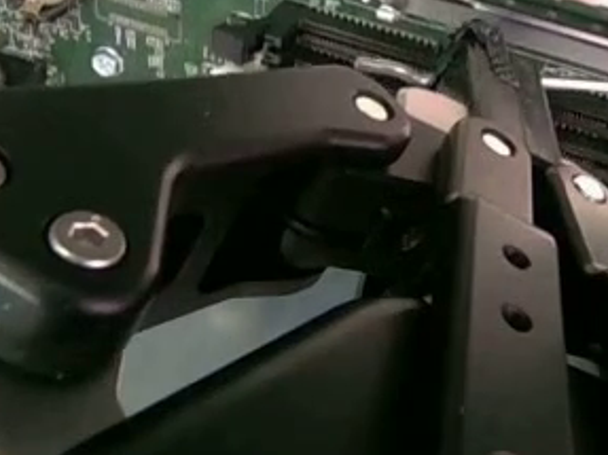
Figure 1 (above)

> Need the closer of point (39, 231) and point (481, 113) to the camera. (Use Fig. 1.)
point (39, 231)
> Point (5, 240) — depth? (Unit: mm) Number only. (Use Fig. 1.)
74
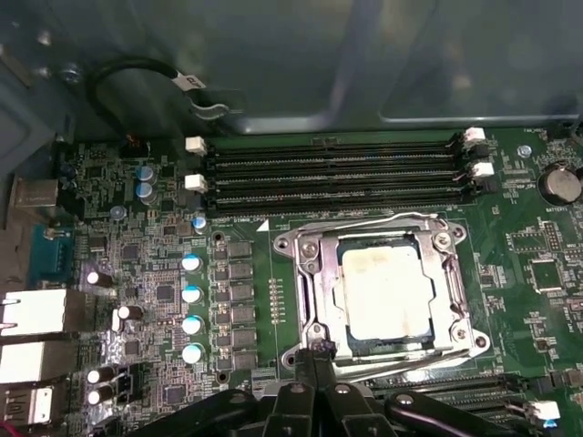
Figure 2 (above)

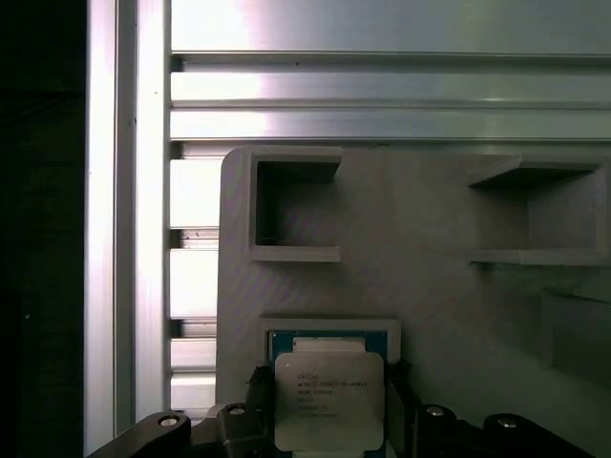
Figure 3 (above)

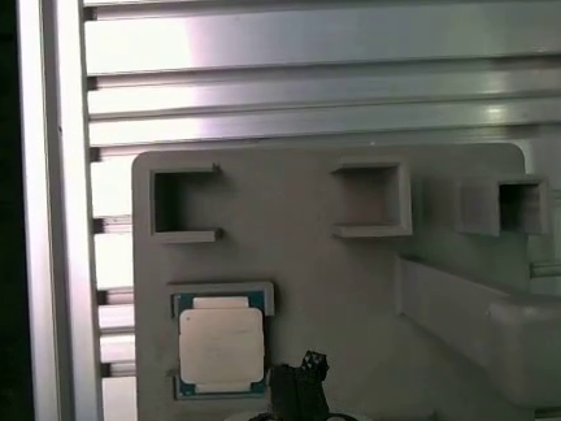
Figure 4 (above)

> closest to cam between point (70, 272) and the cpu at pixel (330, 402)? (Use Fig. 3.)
cpu at pixel (330, 402)
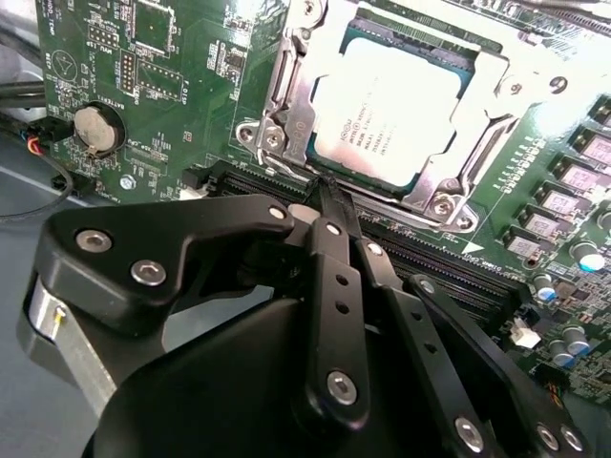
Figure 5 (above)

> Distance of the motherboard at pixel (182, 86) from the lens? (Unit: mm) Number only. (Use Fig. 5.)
152
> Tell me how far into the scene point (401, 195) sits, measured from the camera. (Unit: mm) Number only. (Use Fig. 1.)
114
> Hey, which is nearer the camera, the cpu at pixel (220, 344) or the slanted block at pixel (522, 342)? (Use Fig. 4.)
slanted block
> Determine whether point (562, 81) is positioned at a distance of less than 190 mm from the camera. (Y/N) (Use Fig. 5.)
Y
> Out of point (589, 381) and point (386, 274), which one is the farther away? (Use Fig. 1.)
point (386, 274)
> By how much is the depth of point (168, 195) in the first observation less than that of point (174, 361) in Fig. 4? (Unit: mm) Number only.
192
